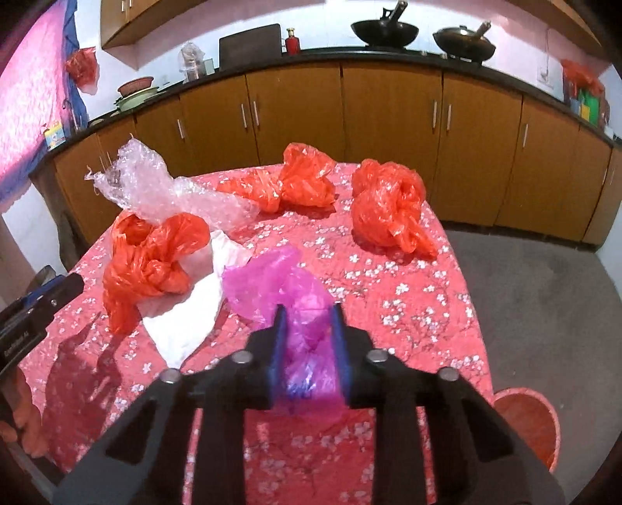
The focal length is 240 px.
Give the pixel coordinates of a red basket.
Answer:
(528, 423)

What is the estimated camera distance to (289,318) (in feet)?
0.36

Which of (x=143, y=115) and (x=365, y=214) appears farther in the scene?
(x=143, y=115)

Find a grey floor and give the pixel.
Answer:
(543, 295)

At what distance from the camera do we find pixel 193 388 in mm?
60

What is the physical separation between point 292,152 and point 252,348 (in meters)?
0.24

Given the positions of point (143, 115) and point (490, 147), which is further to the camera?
point (143, 115)

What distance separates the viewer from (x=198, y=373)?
67 millimetres

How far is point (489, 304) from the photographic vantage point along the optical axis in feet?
2.27

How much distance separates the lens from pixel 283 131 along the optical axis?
0.89 metres

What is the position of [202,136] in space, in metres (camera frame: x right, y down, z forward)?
(-0.512, -0.557, 0.964)

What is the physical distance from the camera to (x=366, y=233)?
21.3 centimetres

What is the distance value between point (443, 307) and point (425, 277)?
34mm

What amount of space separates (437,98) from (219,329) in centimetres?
96.3

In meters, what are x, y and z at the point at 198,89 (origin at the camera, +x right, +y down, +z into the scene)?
(-0.499, -0.735, 0.803)

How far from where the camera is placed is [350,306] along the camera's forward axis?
18.2 cm

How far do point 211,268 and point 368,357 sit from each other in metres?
0.19

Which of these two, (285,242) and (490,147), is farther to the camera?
(490,147)

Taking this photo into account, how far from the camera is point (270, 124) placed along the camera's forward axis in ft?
2.88

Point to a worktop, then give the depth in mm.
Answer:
[409, 311], 171 mm
